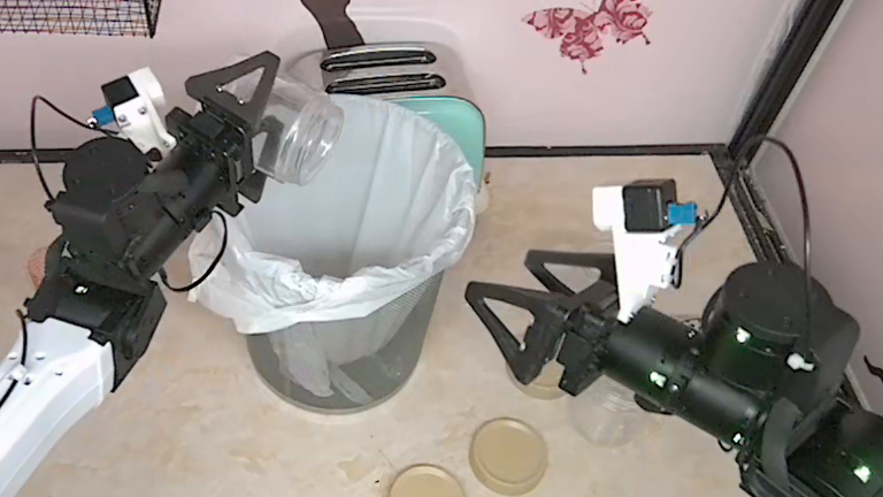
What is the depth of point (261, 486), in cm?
92.2
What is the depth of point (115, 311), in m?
0.592
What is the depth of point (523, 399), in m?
0.980
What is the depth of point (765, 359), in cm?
46.9
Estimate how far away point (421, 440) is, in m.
0.951
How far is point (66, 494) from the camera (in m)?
0.914
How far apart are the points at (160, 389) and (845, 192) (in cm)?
90.4
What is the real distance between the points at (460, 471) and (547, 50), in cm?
59.4
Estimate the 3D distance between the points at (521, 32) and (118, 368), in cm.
78.4
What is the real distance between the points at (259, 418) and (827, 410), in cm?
59.8
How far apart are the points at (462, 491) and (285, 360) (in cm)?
23.8
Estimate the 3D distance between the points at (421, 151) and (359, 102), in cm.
8.6
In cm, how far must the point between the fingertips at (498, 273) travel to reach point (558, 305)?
10.3
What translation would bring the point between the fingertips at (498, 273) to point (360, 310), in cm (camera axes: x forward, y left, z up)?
11.8, 10.0, -3.9
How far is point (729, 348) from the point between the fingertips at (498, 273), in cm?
18.8
